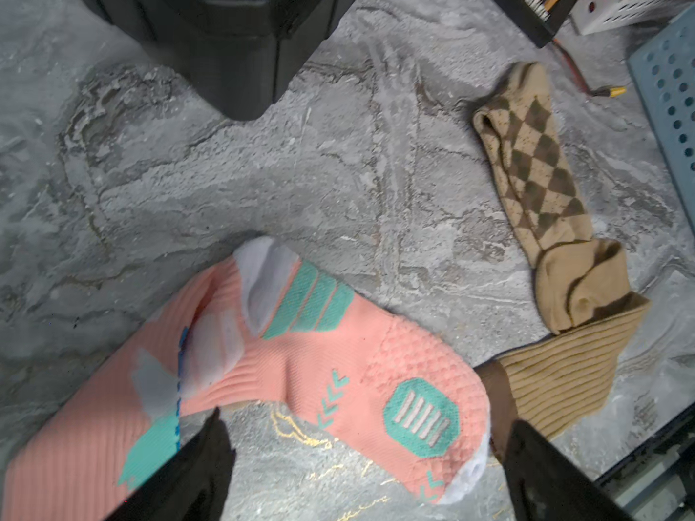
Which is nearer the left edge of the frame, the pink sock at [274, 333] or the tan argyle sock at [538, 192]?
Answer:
The pink sock.
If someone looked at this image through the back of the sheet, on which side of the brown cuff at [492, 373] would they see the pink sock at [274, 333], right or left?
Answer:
Right.
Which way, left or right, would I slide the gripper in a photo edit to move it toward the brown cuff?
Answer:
Right.
